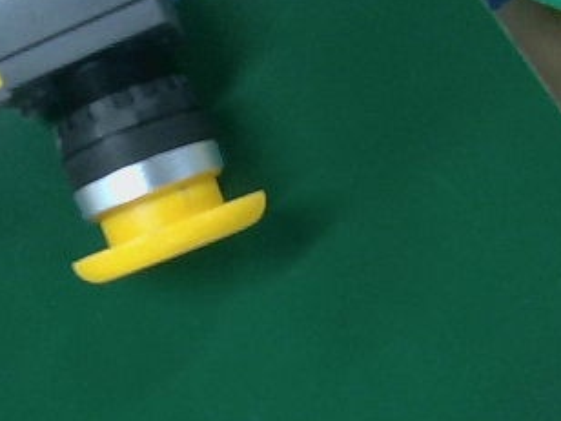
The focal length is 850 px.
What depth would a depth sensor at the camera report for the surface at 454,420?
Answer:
Roughly 185 millimeters
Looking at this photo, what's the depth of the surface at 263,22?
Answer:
Roughly 176 millimeters
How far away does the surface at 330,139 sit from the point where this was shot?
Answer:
Roughly 178 millimeters
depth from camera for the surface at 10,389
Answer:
Roughly 177 millimeters
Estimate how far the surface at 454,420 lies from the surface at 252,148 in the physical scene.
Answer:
Roughly 74 millimeters
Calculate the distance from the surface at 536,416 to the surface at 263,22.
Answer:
Roughly 103 millimeters
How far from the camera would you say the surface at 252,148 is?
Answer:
Roughly 178 millimeters
